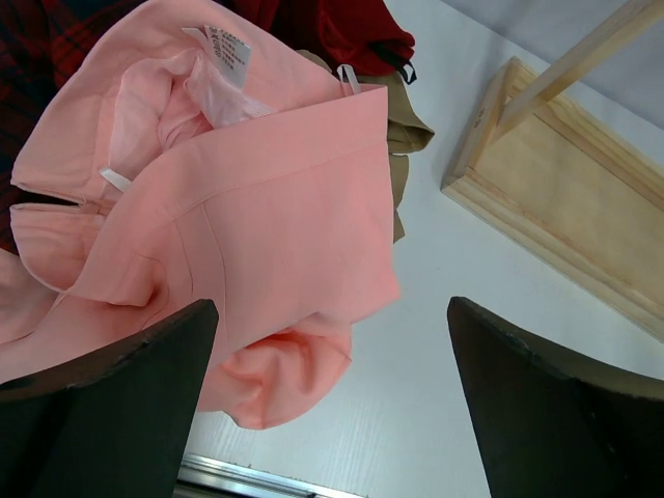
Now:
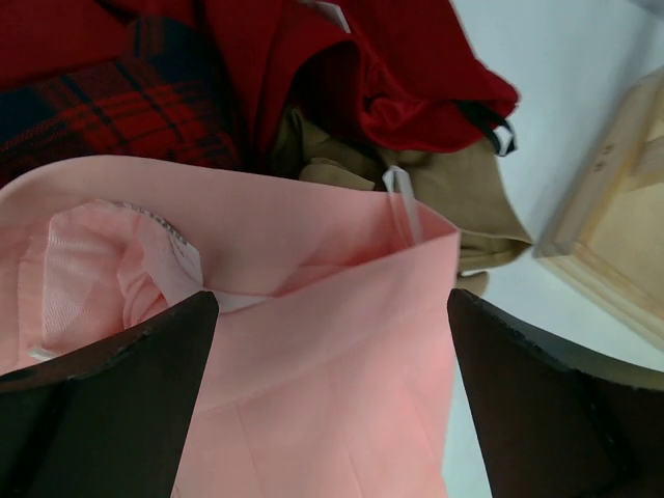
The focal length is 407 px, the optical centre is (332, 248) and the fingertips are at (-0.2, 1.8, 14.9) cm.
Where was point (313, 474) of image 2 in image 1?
[309, 245]
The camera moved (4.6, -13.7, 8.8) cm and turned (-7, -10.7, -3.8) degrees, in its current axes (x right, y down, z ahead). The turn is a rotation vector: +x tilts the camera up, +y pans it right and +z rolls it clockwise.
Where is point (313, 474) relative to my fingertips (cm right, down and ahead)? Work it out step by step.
In image 1: (309, 245)
Lens distortion: small
With the camera's turn undone = (309, 245) rotated by (7, 10.7, 3.8) degrees = (387, 196)
Shift in y = 196 - 474 = -278 px
Pixels from centre = 196 - 248 = -52 px
Depth = (focal length * move down - pixels from centre * move ahead) / shift = (407 * (-13.7) - (-52) * 8.8) / (-278) = (-5575.9 - (-457.6)) / (-278) = -5118.3 / (-278) = 18.4 cm
Right of the camera ~ -0.8 cm
Down from the camera ~ 10.4 cm
Offset = (right, down, depth) - fingertips = (-0.8, 10.4, 18.4) - (-0.2, 1.8, 14.9) = (-0.6, 8.6, 3.5) cm
Between the fingers? no
